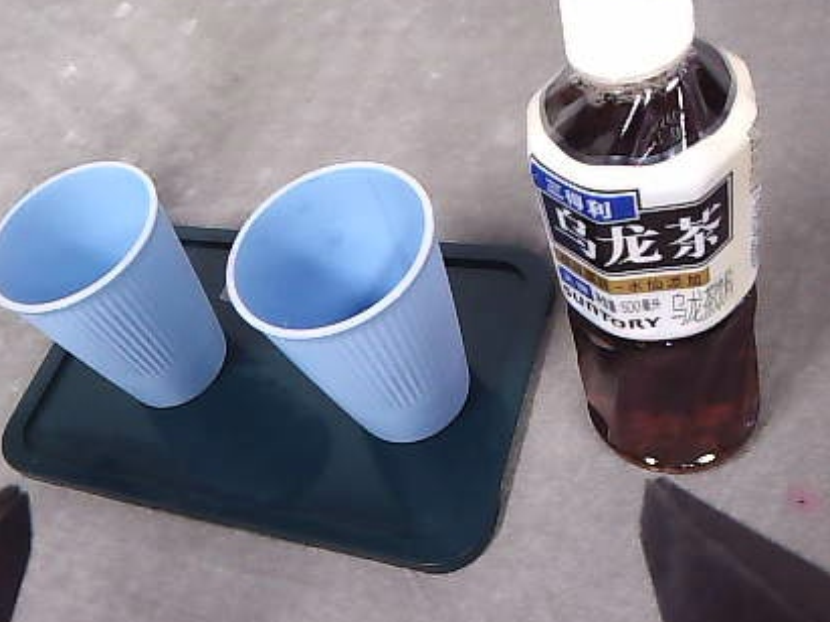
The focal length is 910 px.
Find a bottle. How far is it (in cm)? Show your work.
Pixel: (645, 124)
Edges: (542, 212), (756, 207)
Apparent span = sqrt((756 - 542)^2 + (212 - 207)^2) = 214 px
True span: about 5.9 cm
Depth = focal length * true span / apparent span = 910 * 5.9 / 214 = 25.1 cm
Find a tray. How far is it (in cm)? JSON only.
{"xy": [263, 457], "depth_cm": 42.7}
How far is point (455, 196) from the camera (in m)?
0.488
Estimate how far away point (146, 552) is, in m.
0.423
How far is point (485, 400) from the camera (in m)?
0.405
